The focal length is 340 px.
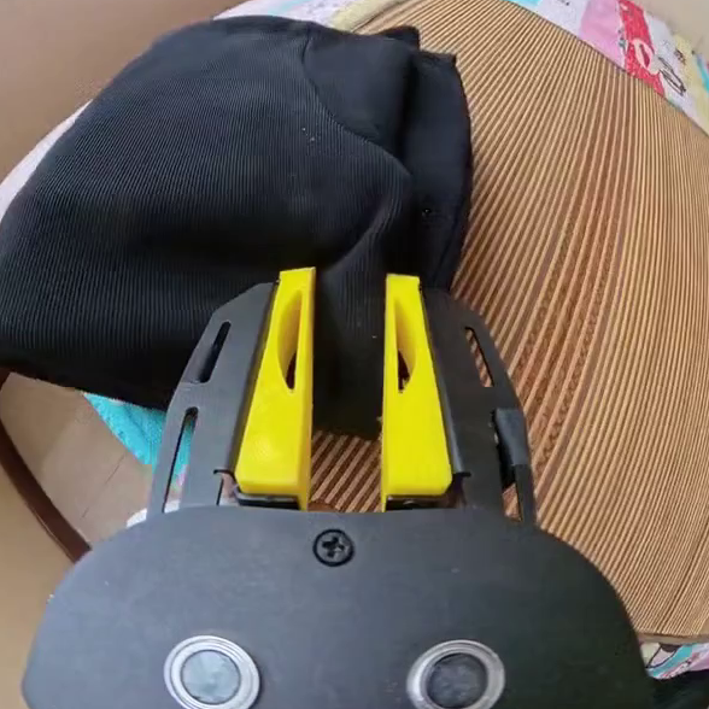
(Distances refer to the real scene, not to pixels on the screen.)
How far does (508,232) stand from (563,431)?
0.599ft

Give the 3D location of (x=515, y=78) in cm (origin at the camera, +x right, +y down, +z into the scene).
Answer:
(23.1, -36.6, 33.6)

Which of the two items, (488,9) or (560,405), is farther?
(488,9)

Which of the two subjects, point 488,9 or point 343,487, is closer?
point 343,487

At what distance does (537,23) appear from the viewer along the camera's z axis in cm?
38.0

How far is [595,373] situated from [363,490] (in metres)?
0.219

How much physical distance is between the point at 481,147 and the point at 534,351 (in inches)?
8.62

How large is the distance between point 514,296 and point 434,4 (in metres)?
0.529

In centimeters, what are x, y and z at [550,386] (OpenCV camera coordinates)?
(16.1, 3.2, 25.9)

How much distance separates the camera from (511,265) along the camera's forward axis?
0.912 feet

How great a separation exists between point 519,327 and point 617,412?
0.128 metres

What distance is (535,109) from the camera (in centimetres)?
32.5

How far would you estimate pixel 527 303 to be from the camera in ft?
0.893

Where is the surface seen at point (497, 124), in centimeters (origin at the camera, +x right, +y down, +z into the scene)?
(17.0, -25.6, 31.3)

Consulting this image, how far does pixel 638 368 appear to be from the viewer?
10.55 inches

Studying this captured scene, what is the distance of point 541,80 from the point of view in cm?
34.0

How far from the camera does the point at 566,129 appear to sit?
1.063 feet

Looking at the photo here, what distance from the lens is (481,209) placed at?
0.286 meters

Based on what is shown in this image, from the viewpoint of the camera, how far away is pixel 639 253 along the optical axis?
296 millimetres

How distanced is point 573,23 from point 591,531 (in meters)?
0.894
